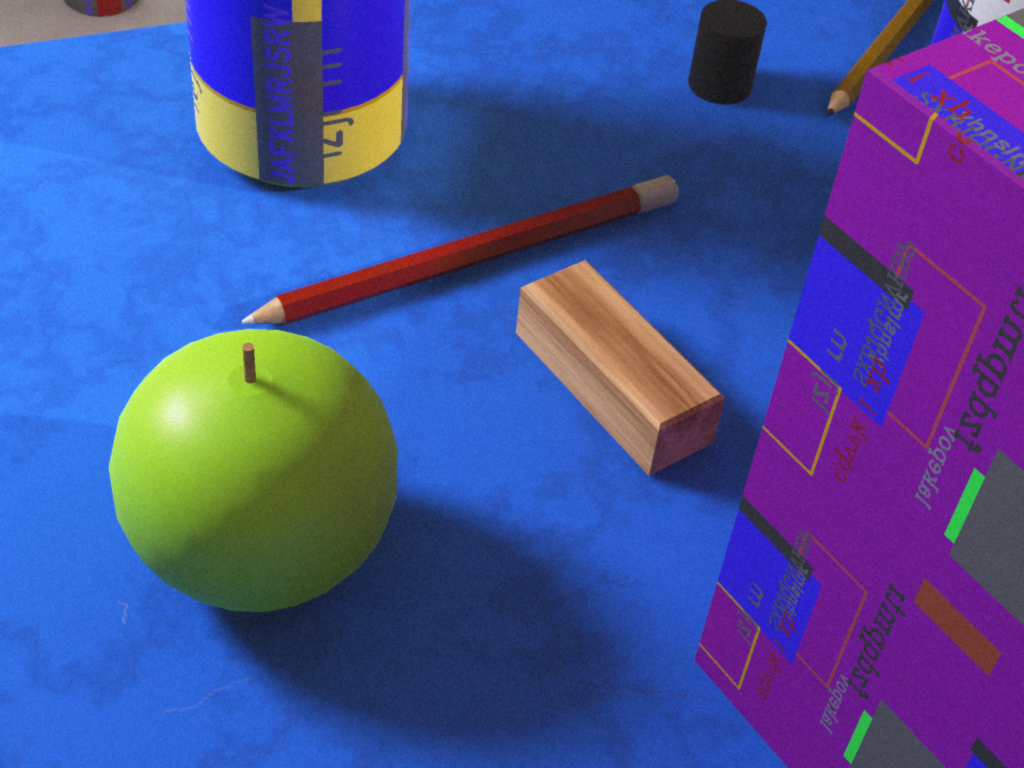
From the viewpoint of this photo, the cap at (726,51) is 50.8 centimetres away.
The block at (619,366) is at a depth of 40.8 centimetres.
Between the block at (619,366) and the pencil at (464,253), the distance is 7.0 centimetres.
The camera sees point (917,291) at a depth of 25.6 centimetres.
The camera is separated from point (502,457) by 40.9 centimetres.
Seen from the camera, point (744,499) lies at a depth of 32.4 centimetres.
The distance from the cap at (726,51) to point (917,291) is 26.9 centimetres.
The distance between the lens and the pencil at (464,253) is 45.2 centimetres.
